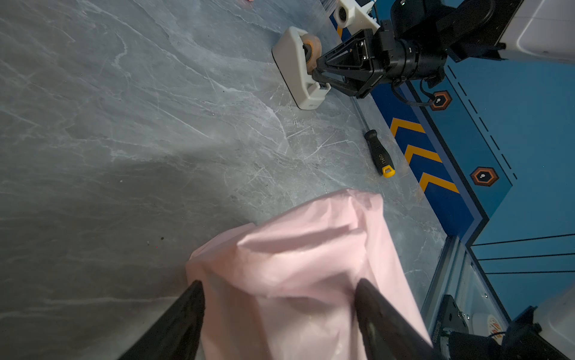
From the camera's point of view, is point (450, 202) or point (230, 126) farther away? point (450, 202)
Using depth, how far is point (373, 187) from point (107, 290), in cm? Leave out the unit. 38.9
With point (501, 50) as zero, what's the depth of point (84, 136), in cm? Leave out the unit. -8.2
